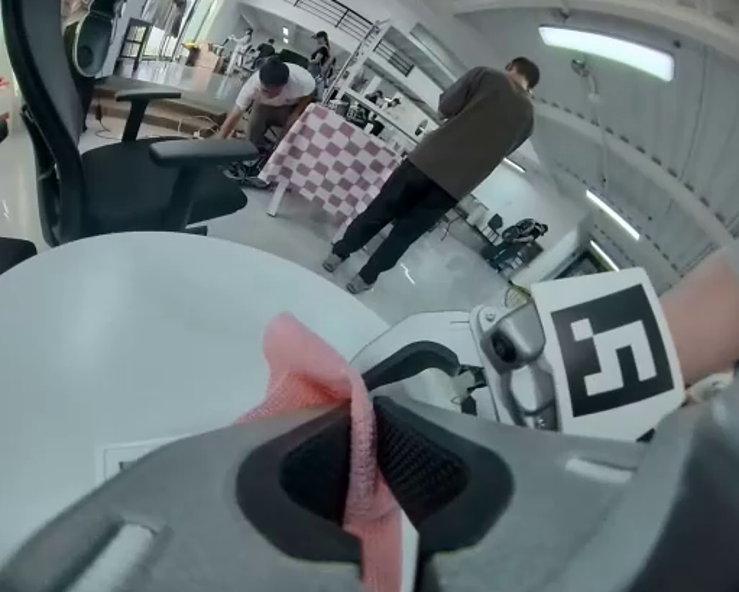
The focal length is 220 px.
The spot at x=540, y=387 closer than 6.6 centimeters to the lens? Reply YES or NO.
NO.

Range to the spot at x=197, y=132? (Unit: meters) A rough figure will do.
About 1.38 meters.

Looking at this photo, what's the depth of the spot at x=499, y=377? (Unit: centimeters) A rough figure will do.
About 11 centimeters.

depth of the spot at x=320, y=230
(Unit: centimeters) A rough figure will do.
About 155 centimeters.

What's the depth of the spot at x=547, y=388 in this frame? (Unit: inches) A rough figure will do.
About 4 inches.

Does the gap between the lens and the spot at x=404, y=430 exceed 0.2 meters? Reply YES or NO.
NO.

